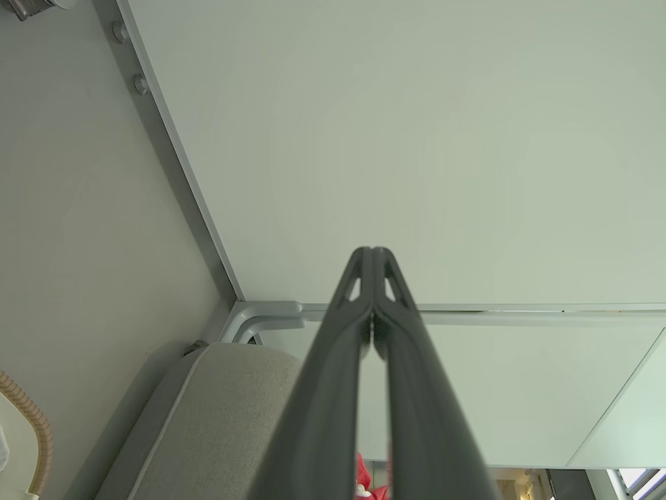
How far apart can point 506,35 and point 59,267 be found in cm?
80.2

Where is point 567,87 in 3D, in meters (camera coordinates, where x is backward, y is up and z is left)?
(-0.543, 0.281, -0.402)

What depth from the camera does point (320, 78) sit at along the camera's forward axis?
617 mm

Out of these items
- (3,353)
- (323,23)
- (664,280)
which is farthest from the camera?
(664,280)

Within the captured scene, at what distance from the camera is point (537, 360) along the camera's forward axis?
873mm

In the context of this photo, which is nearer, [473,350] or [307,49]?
[307,49]

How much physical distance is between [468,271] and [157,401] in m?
0.74

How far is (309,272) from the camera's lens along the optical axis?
0.86m

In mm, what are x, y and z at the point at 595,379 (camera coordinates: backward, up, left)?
(-880, -376, -763)

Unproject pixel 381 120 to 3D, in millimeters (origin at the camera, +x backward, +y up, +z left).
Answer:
(-637, 245, -93)

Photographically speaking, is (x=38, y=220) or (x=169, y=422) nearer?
(x=38, y=220)

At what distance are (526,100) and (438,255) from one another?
35.6 centimetres

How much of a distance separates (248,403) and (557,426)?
3.348 feet

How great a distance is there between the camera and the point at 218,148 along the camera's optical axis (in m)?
0.72

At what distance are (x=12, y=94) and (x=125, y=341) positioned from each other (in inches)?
16.97

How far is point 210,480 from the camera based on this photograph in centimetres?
55.4

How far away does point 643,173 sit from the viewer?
58.5cm

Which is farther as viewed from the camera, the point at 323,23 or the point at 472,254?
the point at 472,254

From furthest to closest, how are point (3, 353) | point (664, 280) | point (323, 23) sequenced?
point (664, 280), point (323, 23), point (3, 353)

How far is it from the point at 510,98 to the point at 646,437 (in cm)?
125.6

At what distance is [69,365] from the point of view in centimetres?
54.3

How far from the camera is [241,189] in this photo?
0.76m

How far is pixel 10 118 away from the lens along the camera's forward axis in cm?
48.7
